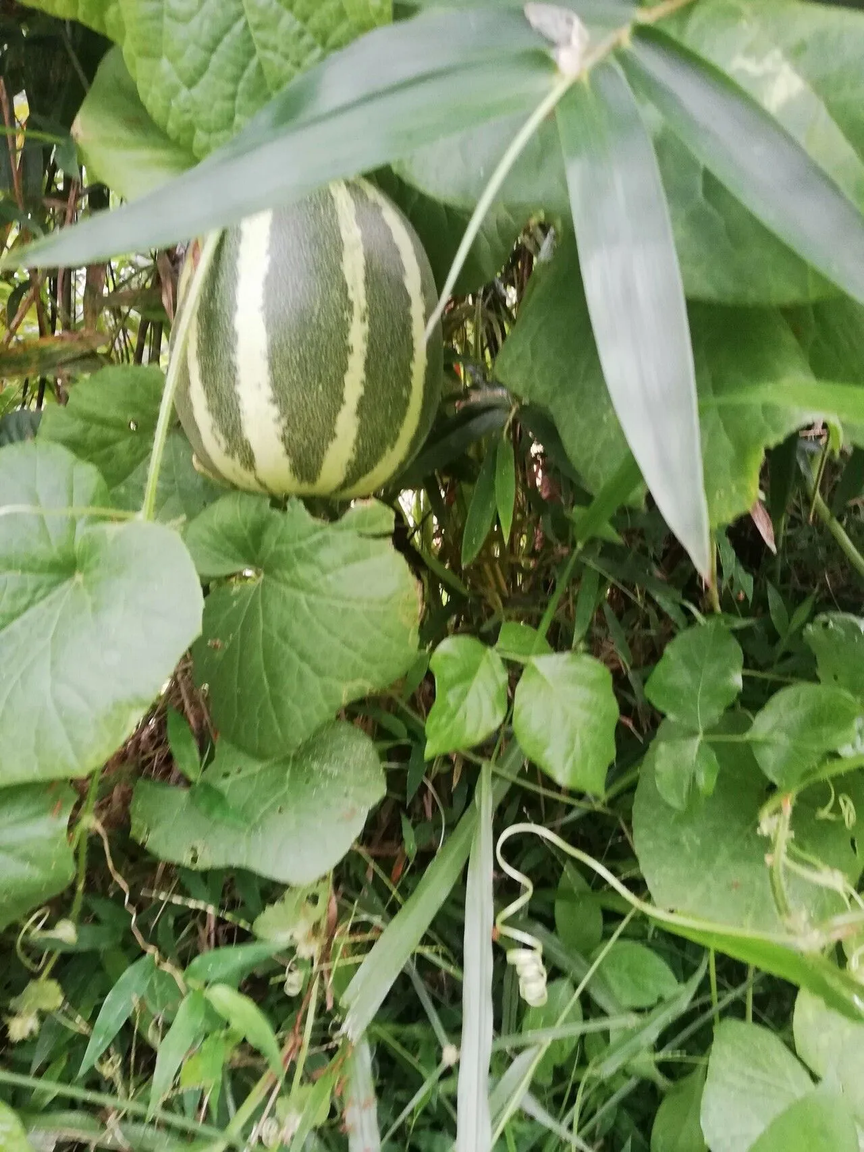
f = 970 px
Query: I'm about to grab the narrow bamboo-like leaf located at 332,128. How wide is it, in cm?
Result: 2.5 cm
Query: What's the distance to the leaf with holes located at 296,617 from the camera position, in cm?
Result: 28.0 cm
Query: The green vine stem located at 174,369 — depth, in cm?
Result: 26.1 cm
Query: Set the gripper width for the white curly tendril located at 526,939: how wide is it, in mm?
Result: 11 mm
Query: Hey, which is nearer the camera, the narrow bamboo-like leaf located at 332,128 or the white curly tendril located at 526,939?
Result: the narrow bamboo-like leaf
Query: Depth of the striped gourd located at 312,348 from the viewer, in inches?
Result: 10.4 in
